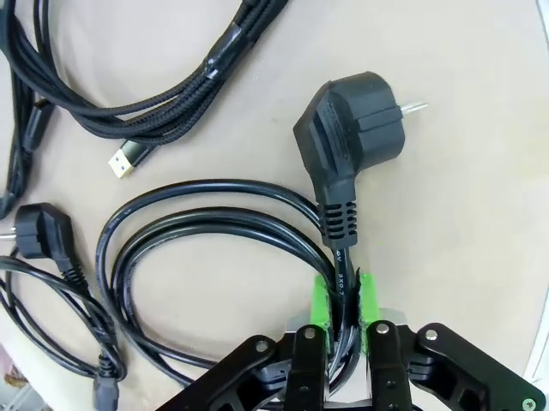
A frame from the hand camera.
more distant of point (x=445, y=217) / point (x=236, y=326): Point (x=236, y=326)
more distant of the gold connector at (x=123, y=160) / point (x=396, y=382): The gold connector at (x=123, y=160)
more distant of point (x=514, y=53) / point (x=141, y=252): Point (x=141, y=252)
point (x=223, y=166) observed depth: 152 mm
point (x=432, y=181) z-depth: 141 mm
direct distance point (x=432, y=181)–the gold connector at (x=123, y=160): 160 mm
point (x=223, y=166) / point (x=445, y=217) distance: 118 mm
